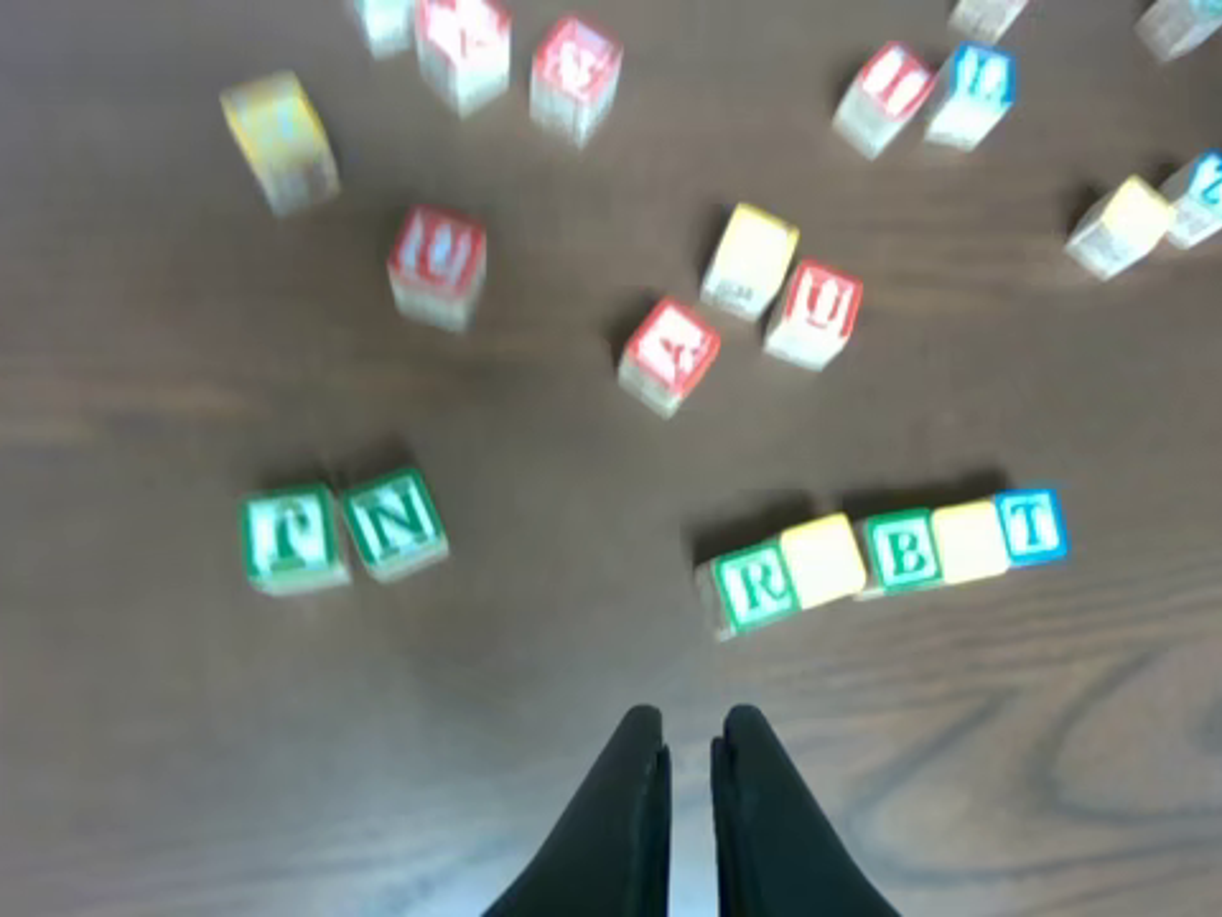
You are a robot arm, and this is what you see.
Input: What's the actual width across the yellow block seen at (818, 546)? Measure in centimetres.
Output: 3.1 cm
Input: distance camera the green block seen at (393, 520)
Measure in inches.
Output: 11.7 in
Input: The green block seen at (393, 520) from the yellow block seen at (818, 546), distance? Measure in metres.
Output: 0.162 m
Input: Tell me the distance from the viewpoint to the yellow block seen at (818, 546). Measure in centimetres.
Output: 33.0 cm
